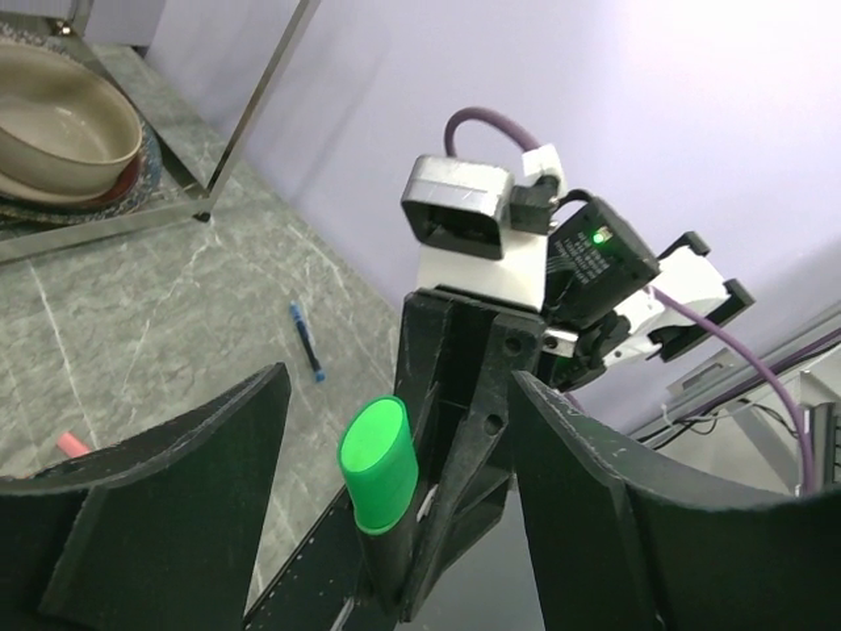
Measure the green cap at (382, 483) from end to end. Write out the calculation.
Real size: about 3.8 cm
Edge pixels: (366, 405), (391, 526)
Size in the image = sqrt((391 - 366)^2 + (526 - 405)^2) = 124 px
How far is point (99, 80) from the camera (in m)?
0.531
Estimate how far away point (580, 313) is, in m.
0.283
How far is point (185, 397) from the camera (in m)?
0.497
